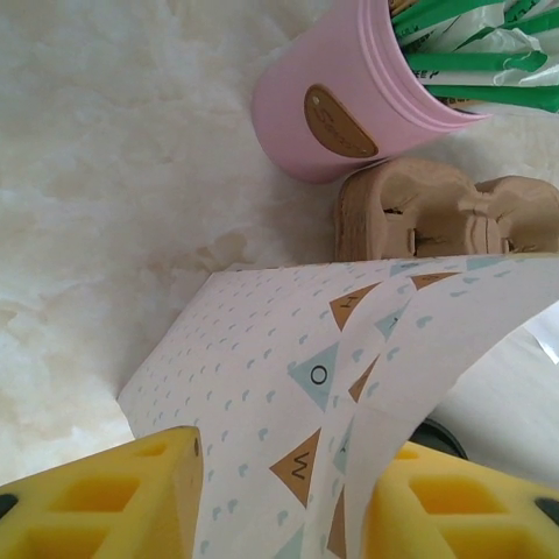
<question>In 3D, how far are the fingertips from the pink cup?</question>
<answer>around 223 millimeters</answer>
